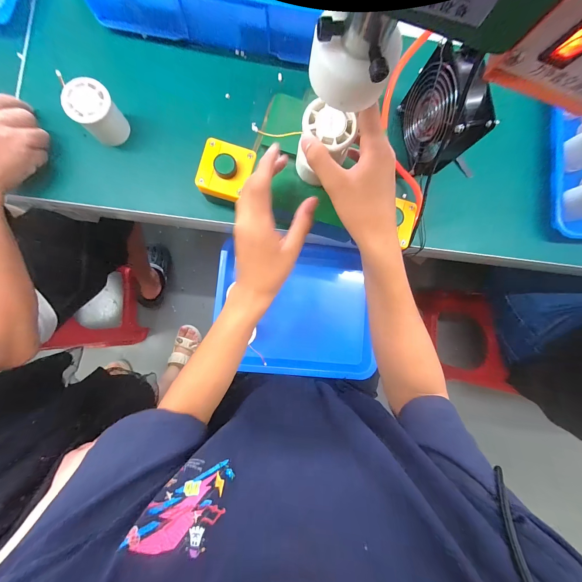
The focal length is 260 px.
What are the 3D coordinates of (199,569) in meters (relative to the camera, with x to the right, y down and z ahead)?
(-0.066, 0.202, 0.186)

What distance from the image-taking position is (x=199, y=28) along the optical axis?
37.6 centimetres

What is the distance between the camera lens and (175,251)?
40.47 inches

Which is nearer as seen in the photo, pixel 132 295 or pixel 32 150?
pixel 32 150

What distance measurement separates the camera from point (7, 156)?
321 millimetres

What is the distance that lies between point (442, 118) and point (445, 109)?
1.0 centimetres

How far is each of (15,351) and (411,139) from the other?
0.675m

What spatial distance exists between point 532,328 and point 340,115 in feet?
2.213

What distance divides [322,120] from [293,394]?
392 mm

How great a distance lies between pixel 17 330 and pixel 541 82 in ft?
1.989

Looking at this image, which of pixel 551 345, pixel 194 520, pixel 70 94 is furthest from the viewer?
pixel 551 345

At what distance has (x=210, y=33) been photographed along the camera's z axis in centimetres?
38.1

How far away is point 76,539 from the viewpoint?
0.188m

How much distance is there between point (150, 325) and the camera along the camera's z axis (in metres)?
1.048

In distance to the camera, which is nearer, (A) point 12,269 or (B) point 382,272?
(B) point 382,272

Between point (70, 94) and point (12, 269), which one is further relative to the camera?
point (12, 269)

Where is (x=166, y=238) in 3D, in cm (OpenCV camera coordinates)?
(-48.4, -20.6, 99.6)

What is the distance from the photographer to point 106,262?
0.688m

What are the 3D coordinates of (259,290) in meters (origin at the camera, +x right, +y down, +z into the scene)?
(-0.038, -0.001, 0.306)

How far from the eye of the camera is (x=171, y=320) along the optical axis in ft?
3.584

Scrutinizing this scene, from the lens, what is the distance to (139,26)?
374mm

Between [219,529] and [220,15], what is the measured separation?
61.1 cm

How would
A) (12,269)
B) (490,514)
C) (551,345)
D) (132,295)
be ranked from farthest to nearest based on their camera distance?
(132,295) → (551,345) → (12,269) → (490,514)
